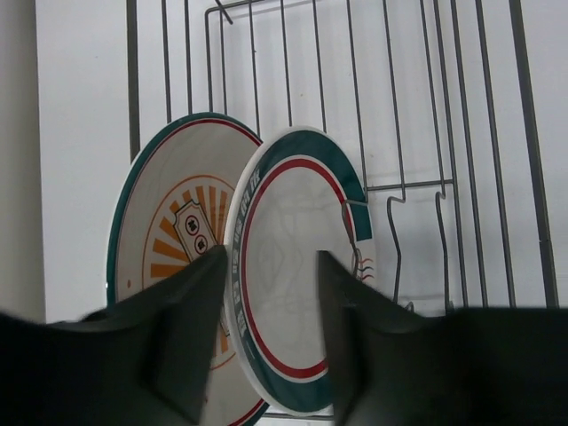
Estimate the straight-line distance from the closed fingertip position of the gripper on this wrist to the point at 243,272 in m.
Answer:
0.034

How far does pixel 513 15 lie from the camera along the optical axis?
296 mm

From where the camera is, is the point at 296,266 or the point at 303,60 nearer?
the point at 296,266

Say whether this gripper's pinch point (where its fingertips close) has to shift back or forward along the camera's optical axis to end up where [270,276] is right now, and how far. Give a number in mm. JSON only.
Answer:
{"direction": "forward", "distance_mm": 50}

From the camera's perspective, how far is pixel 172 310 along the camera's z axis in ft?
0.271

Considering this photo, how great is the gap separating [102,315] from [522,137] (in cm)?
33.4

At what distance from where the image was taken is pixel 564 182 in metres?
0.281

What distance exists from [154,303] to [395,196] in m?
0.263

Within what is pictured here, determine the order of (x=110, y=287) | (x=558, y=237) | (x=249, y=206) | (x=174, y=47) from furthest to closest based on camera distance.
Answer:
(x=174, y=47) → (x=558, y=237) → (x=249, y=206) → (x=110, y=287)

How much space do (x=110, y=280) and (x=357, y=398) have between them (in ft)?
0.376

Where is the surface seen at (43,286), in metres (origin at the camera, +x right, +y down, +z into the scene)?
(-0.274, 0.080, 0.394)

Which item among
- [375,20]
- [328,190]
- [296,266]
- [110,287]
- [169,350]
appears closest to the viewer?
[169,350]

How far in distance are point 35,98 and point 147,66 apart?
6.09 inches

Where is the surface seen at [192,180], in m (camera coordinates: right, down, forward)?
(-0.056, -0.022, 0.213)

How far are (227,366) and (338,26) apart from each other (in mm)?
310

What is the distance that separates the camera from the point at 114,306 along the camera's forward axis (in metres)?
0.083

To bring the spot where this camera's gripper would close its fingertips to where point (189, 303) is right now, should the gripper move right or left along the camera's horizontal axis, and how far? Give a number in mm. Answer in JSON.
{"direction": "left", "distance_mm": 20}

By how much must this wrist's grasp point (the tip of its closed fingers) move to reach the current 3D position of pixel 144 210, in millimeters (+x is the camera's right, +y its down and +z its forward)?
(-62, -19, 21)

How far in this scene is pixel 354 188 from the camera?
0.274m

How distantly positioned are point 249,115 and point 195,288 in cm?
26.9

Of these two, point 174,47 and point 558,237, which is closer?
point 558,237

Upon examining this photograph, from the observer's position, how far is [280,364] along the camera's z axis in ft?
0.643

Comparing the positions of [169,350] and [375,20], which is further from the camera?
[375,20]

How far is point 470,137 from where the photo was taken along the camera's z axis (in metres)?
0.299

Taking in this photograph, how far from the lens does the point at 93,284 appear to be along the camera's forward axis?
0.375 meters

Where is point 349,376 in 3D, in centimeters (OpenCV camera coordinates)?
(1.4, 3.4, 7.4)

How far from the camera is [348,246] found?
0.258 meters
